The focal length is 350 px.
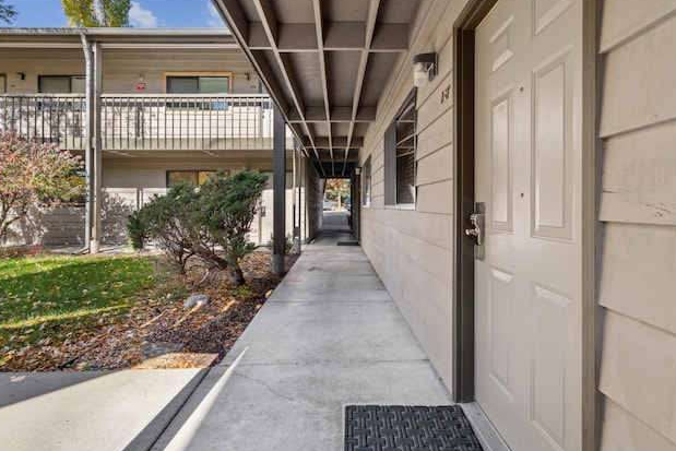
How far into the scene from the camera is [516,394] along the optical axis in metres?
1.58

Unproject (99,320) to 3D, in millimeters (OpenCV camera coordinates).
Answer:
(-2487, 993, 3671)

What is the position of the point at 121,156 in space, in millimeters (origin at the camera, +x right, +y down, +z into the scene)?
(-5927, -1888, 9627)

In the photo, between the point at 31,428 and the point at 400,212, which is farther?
the point at 400,212

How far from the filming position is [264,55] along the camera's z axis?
381cm

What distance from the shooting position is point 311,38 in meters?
3.29

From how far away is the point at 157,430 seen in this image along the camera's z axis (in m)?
1.84

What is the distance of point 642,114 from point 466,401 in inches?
70.2

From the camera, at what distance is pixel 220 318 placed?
3774mm

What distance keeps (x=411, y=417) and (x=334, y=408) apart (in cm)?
44

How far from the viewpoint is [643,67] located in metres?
0.86

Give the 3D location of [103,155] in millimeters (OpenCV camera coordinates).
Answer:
(-6242, -1860, 9340)

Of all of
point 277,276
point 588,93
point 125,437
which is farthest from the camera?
point 277,276

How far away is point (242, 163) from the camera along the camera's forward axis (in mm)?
9921

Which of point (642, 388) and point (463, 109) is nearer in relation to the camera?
point (642, 388)

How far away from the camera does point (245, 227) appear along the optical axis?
4.80 m

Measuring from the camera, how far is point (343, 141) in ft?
28.1

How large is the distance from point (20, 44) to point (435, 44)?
415 inches

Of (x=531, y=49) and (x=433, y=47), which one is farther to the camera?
(x=433, y=47)

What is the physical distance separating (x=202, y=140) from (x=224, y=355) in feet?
23.6

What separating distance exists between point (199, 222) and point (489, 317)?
3593mm

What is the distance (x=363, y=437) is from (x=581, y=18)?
1972 millimetres

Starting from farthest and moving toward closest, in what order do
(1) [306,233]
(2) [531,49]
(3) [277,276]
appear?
(1) [306,233]
(3) [277,276]
(2) [531,49]
